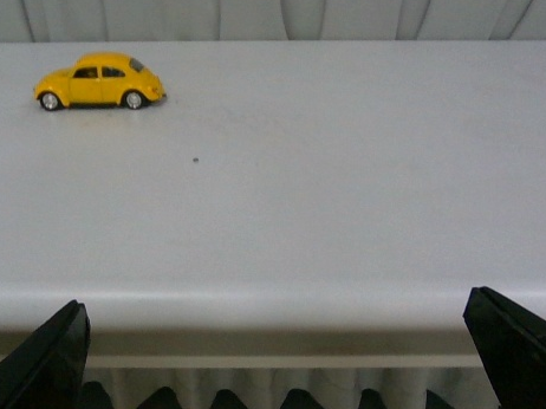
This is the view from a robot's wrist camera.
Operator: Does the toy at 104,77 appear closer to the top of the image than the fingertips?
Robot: Yes.
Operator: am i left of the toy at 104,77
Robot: no
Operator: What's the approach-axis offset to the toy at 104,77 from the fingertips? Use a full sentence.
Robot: In the gripper's forward direction, the gap from the tips to the toy at 104,77 measures 37.8 cm.
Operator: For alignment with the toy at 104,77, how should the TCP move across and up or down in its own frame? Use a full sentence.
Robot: The in-plane displacement from the gripper axis to the toy at 104,77 amounts to 12.1 cm to the left and 5.7 cm down.
